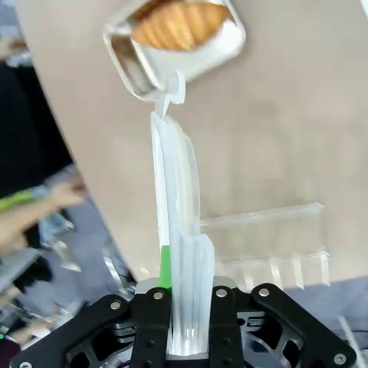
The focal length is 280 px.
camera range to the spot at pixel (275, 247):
447 mm
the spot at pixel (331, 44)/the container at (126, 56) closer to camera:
the spot at pixel (331, 44)
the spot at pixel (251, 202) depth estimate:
435 mm
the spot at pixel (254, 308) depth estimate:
101 mm
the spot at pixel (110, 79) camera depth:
448 mm
